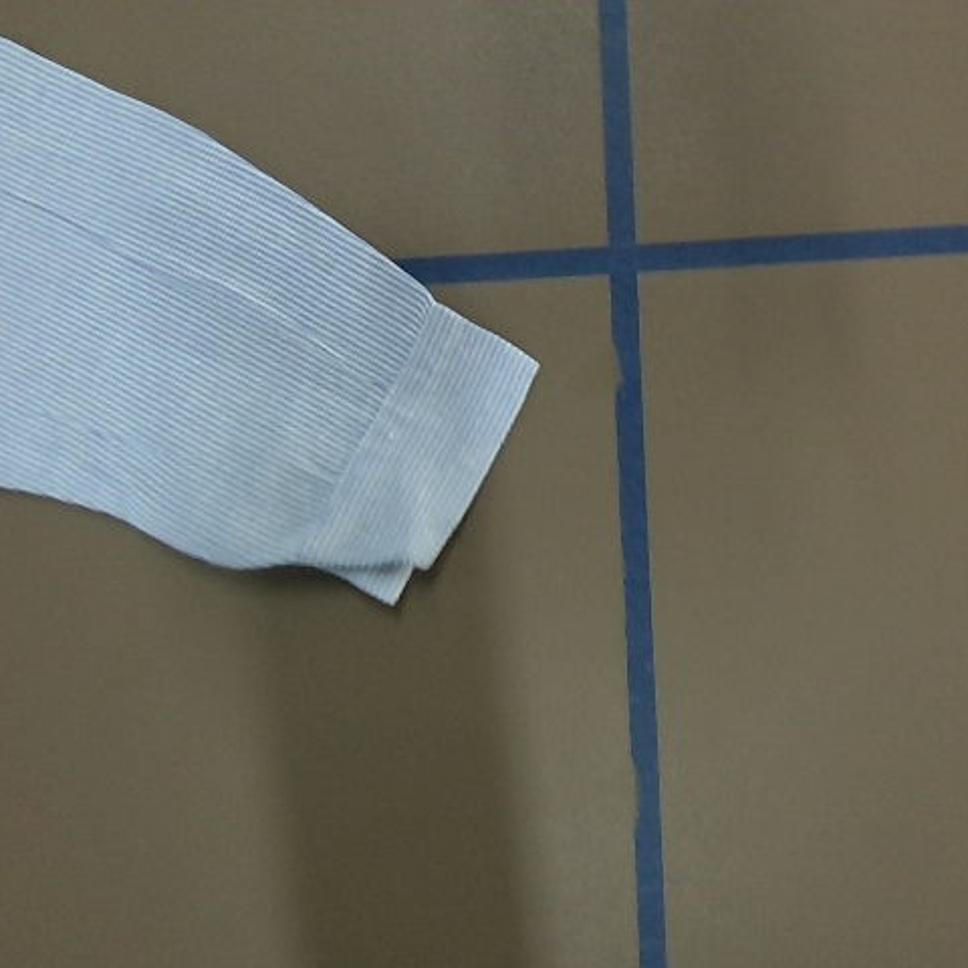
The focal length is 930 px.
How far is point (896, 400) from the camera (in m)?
0.333
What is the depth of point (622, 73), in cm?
33.3
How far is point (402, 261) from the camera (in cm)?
33.9
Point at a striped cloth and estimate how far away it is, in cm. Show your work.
Location: (158, 343)
Edge pixels: (78, 502), (237, 158)
Size in pixels = sqrt((237 - 78)**2 + (502 - 158)**2) = 379 px
Real size ~ 13.9 cm
Depth = focal length * real size / size in pixels = 930 * 13.9 / 379 = 34.1 cm
